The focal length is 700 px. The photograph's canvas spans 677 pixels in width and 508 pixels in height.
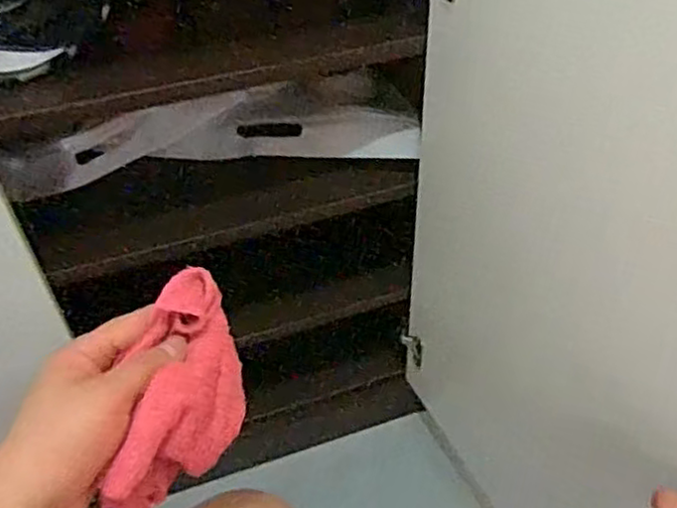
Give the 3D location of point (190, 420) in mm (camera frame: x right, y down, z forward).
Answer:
(-79, 88, 372)

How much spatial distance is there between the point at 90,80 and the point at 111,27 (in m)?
0.059

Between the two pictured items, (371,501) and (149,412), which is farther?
(371,501)

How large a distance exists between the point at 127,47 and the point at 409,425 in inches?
27.37

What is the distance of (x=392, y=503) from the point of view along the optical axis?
1.013 meters

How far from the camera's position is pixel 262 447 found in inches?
41.78

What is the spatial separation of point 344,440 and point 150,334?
75.0 centimetres

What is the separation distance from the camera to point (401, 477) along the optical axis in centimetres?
104.1

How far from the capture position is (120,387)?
0.366 metres

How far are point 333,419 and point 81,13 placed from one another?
683 mm

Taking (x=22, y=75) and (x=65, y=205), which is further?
(x=65, y=205)

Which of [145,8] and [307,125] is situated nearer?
[145,8]

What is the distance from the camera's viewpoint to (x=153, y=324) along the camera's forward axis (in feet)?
1.329

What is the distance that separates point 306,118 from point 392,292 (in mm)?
281

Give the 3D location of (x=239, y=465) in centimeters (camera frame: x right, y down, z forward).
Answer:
(-14.7, 31.7, 104.1)

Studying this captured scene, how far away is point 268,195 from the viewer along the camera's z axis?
87.3 cm

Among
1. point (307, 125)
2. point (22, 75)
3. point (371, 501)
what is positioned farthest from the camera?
point (371, 501)

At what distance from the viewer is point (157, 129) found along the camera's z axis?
0.829 metres

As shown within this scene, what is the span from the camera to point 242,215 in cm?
87.9

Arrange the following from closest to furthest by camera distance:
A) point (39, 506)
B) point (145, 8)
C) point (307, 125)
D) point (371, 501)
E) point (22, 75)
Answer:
point (39, 506)
point (22, 75)
point (145, 8)
point (307, 125)
point (371, 501)

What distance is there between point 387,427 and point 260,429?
20.6 cm

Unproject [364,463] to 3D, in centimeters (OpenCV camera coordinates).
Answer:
(4.1, 32.4, 106.3)

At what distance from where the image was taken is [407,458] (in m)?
1.063
